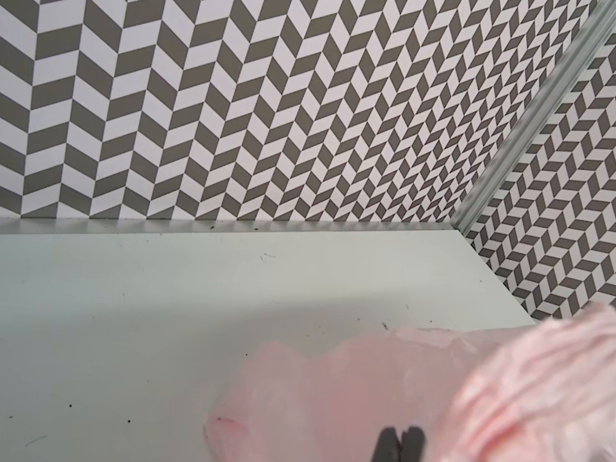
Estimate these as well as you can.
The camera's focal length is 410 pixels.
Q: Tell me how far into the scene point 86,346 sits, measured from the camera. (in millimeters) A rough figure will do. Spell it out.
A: three hundred forty-seven millimetres
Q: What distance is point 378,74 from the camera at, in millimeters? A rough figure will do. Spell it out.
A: four hundred fifty-eight millimetres
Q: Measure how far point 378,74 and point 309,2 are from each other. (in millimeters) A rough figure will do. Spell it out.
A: one hundred twenty millimetres
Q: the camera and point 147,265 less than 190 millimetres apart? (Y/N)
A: N
